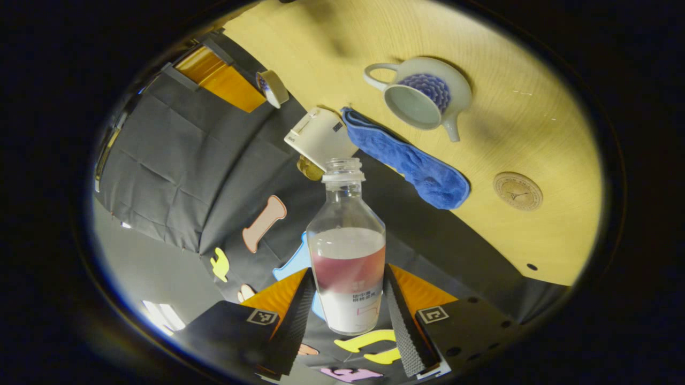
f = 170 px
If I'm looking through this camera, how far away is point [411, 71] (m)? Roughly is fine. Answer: About 0.10 meters from the camera.
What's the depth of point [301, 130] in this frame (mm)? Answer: It's 441 millimeters away.
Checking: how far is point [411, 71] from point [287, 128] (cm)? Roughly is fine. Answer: The distance is about 59 centimeters.
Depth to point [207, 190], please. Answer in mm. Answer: I'd say 579 millimeters.
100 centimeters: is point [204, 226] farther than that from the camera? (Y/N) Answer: N.
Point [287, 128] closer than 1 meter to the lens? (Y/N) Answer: Y.
